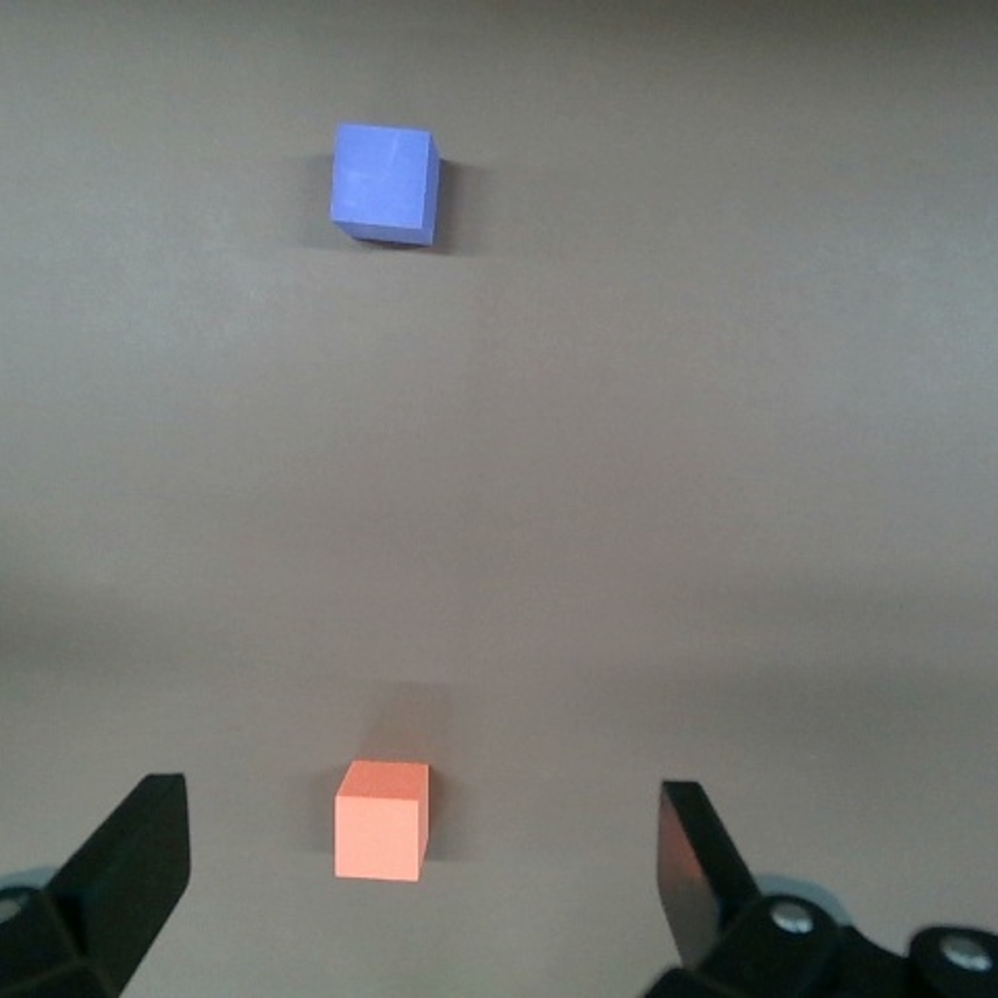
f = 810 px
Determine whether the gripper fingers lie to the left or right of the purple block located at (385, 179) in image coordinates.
right
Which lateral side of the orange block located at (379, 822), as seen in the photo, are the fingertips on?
right
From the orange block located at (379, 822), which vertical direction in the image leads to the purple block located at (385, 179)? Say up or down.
up
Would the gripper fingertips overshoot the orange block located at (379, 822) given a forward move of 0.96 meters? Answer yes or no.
yes
